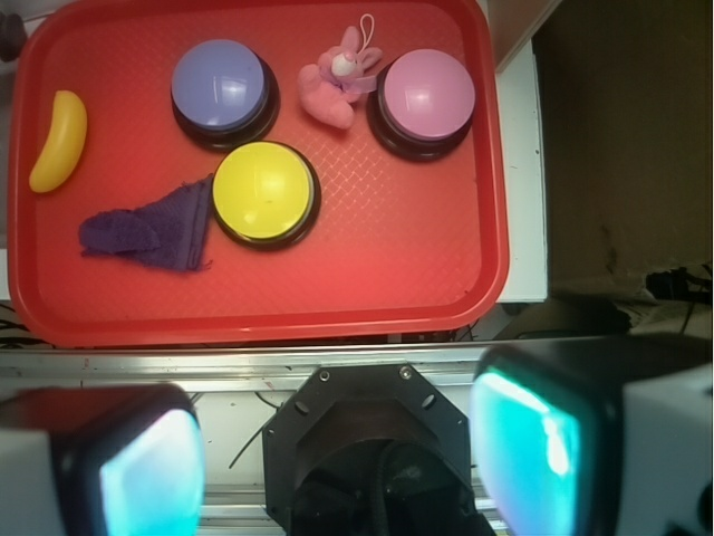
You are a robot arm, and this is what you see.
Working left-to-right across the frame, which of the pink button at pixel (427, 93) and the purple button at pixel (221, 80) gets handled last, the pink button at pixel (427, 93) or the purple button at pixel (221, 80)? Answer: The pink button.
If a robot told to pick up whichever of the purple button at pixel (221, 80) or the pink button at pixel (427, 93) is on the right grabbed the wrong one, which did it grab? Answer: The purple button.
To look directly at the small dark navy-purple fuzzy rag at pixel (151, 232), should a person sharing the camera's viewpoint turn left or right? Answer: Left.
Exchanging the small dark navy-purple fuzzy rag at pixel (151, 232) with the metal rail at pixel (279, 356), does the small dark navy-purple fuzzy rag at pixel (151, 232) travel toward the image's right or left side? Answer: Right.
